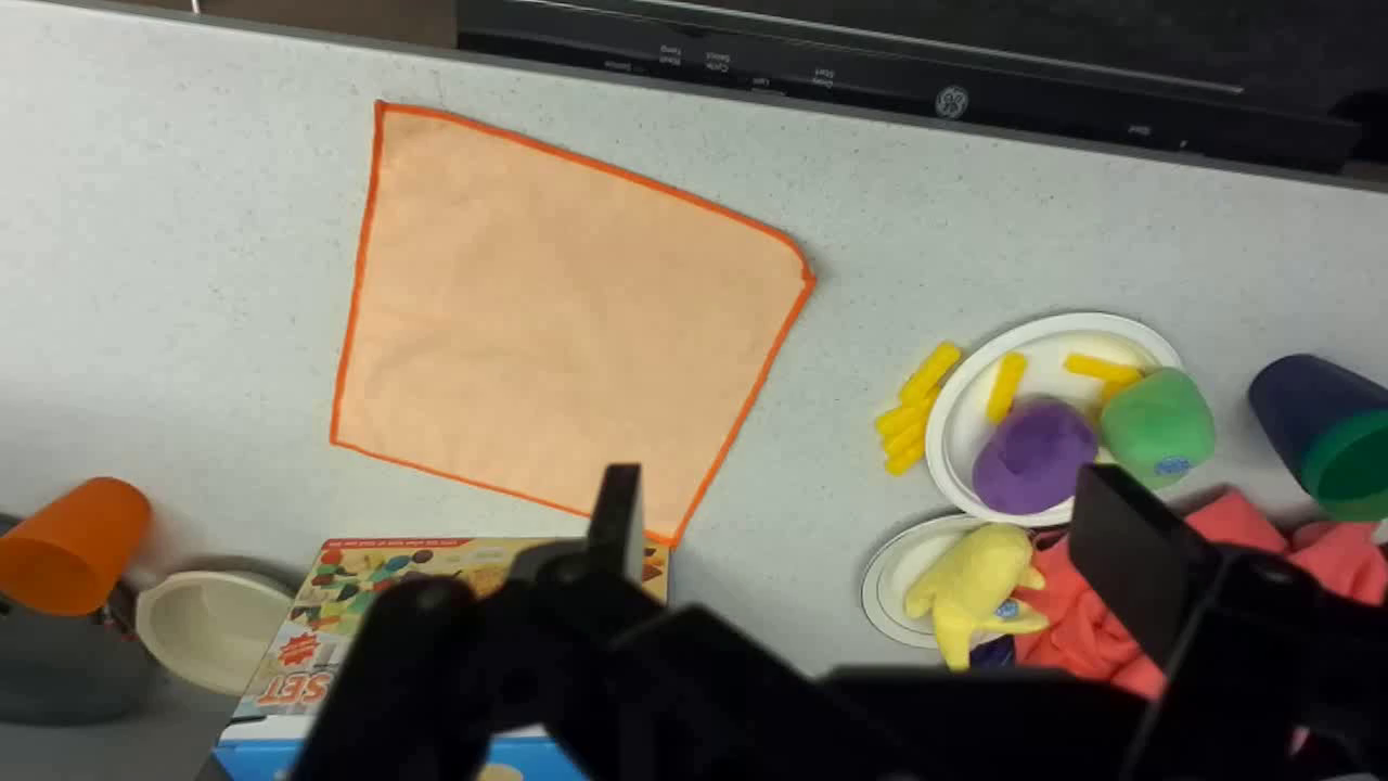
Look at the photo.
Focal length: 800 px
Operator: What's the cloth at (576,302)'s width, in cm? Leave out the unit.
Robot: 27.8
Operator: What's the camera's distance to the white plate at (1110,337), in cm? Leave out the unit.
Robot: 52.4
Operator: What's the distance to the cloth at (576,302) from the camera position, in cm? Leave out the unit.
Robot: 52.7
